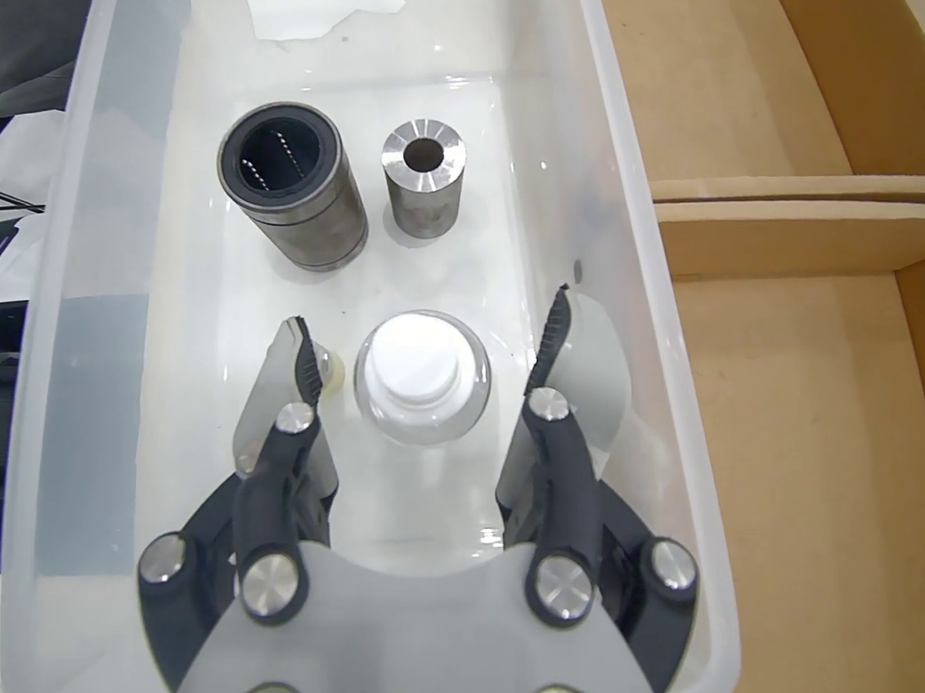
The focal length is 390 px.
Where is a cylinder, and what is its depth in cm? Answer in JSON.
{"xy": [282, 157], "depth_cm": 18.2}
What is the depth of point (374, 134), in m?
0.238
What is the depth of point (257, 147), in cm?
16.8
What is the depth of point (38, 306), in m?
0.112
